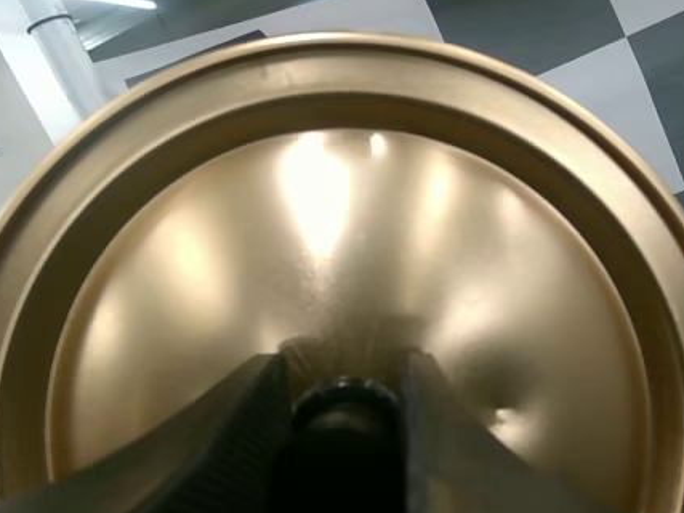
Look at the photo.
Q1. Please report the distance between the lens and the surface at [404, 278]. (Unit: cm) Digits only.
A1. 14

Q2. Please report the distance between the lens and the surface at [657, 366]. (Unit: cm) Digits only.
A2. 14

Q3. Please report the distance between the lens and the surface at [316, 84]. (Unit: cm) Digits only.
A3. 14

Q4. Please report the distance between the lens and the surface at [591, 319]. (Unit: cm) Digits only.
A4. 14

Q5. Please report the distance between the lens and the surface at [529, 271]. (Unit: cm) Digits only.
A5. 14

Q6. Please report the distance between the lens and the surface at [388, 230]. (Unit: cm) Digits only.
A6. 14

